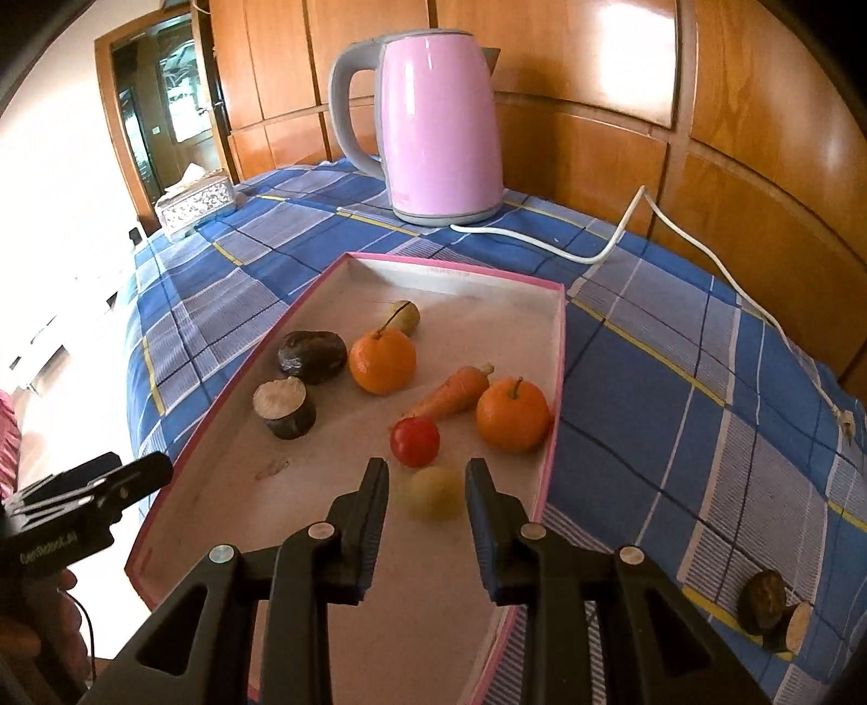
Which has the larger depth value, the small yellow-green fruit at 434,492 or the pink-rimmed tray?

the pink-rimmed tray

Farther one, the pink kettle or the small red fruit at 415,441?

the pink kettle

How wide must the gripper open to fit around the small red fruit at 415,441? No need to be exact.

around 1 in

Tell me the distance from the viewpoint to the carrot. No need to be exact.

around 7 in

